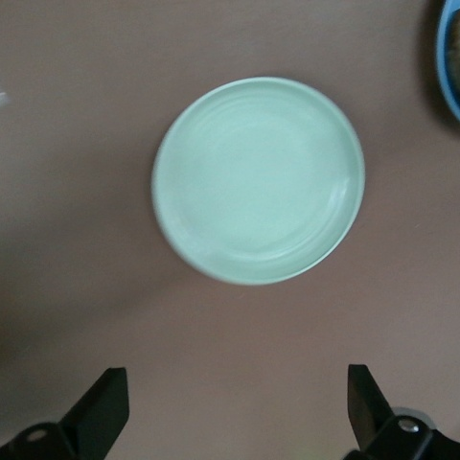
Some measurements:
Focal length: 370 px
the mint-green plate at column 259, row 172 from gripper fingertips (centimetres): 23.4
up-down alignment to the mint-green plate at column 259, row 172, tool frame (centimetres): up: 10.4
